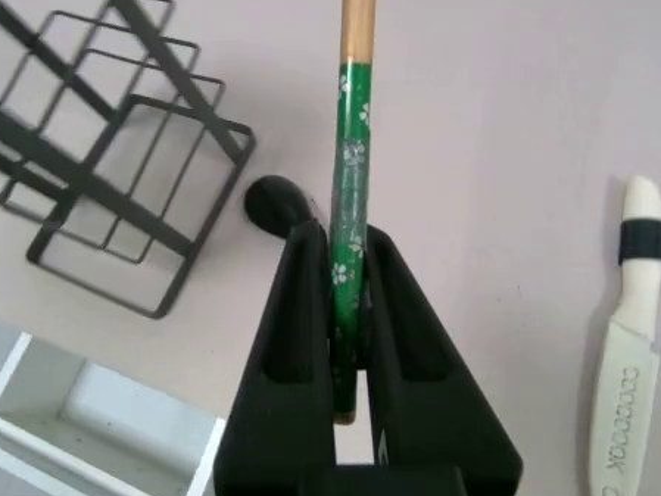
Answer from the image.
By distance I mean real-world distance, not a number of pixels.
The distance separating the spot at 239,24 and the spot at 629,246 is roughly 33.0 cm.
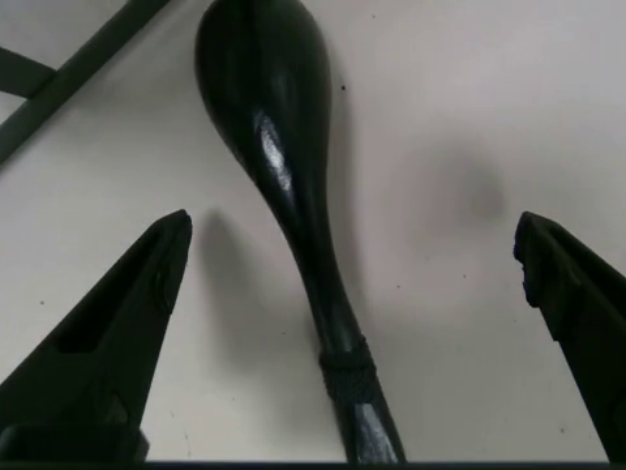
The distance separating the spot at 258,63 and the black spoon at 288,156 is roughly 2.3 cm.
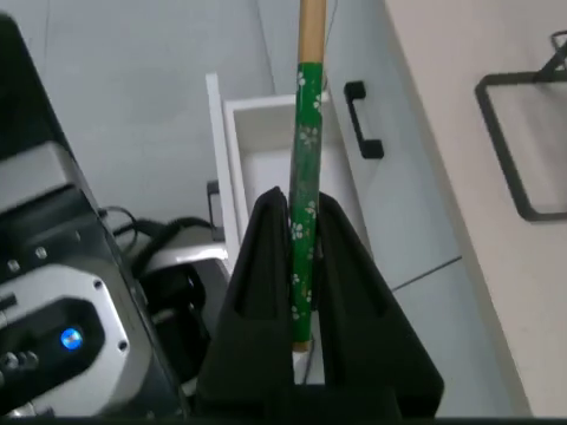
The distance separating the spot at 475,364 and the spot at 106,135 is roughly 118.4 cm.
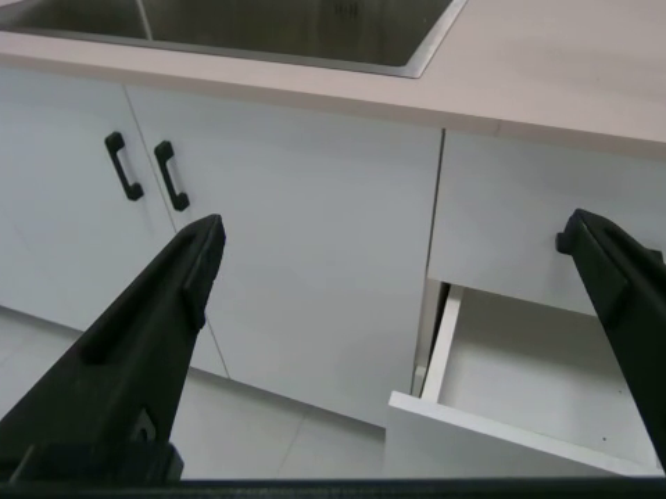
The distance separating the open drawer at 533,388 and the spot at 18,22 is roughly 92.7 cm.
